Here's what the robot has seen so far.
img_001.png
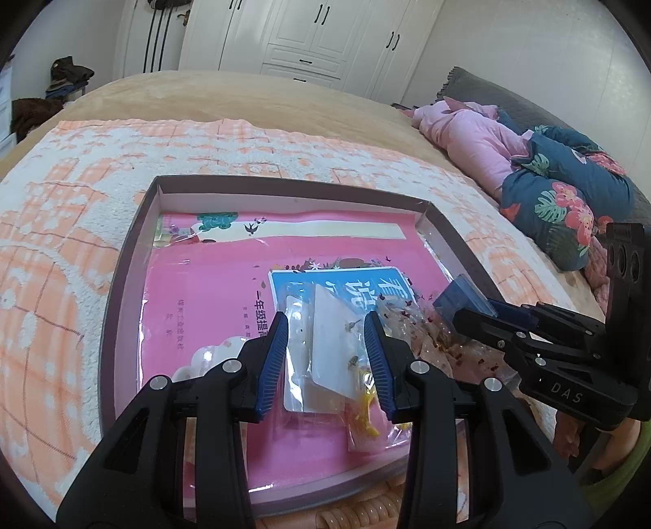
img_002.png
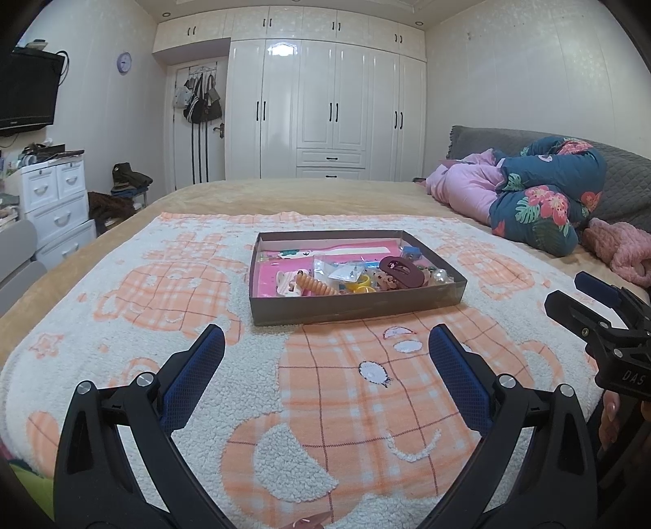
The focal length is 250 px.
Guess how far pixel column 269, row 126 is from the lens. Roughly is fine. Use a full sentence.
The distance between the camera and pixel column 269, row 126 comes out to 2.38 metres.
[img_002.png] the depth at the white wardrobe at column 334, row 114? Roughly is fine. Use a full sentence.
The picture puts the white wardrobe at column 334, row 114 at a depth of 2.44 metres.
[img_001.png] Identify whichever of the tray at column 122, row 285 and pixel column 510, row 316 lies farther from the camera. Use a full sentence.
Measured from the camera, the farther of the tray at column 122, row 285 and pixel column 510, row 316 is pixel column 510, row 316.
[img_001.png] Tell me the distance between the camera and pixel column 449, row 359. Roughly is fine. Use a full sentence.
The z-distance from the camera to pixel column 449, row 359 is 0.14 metres.
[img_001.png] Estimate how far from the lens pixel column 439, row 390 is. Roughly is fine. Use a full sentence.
Pixel column 439, row 390 has a depth from the camera of 0.06 metres.
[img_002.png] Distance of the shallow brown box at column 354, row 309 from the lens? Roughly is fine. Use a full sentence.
The shallow brown box at column 354, row 309 has a depth from the camera of 0.30 metres.
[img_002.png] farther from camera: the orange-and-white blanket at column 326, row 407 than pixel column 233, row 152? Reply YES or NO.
NO
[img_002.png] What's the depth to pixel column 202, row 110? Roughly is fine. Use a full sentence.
Measured from the camera, pixel column 202, row 110 is 2.48 metres away.
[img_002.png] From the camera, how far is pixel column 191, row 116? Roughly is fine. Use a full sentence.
The picture puts pixel column 191, row 116 at a depth of 2.48 metres.
